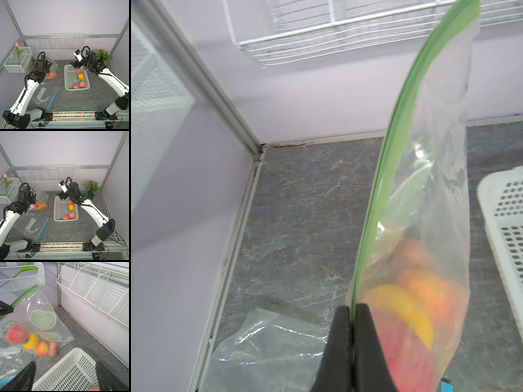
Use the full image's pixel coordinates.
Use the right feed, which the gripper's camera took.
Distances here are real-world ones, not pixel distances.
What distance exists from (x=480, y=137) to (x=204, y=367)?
689 millimetres

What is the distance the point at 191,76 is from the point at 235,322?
480 mm

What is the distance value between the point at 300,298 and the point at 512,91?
2.000 ft

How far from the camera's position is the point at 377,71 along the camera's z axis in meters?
0.464

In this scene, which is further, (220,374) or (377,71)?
(377,71)

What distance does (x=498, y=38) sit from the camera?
381 millimetres

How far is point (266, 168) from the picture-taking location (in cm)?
59.0

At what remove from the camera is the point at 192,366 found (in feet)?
1.465

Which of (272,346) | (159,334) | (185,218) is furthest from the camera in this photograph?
(185,218)

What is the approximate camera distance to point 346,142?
1.843 ft

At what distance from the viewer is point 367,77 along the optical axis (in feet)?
1.560

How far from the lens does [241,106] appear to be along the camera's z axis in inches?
22.92

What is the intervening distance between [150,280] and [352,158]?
1.462 ft

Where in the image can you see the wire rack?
(335, 33)

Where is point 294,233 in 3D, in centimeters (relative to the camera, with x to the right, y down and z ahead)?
(-6.7, 7.5, 48.1)

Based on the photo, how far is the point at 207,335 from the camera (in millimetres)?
432

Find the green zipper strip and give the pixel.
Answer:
(389, 142)

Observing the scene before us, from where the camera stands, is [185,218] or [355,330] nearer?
[355,330]

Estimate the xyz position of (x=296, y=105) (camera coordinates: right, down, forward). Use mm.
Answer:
(-74, -213, 561)
